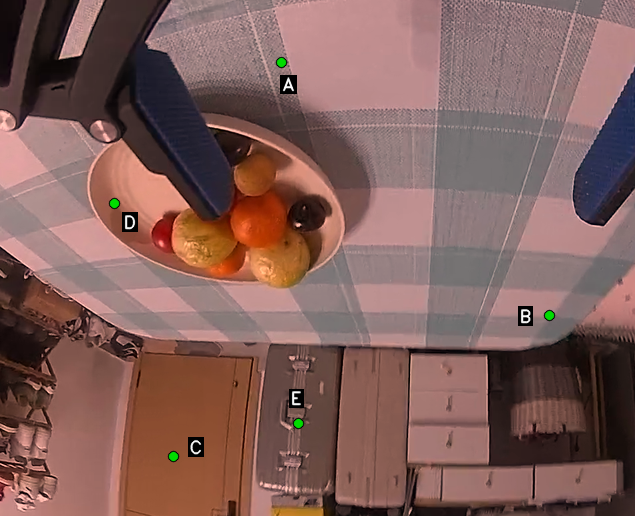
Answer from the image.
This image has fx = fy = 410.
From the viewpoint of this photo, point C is 2120 millimetres away.
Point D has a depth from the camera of 302 millimetres.
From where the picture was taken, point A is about 200 millimetres away.
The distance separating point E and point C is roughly 1053 millimetres.
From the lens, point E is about 1597 millimetres away.
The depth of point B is 414 millimetres.
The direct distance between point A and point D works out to 182 millimetres.
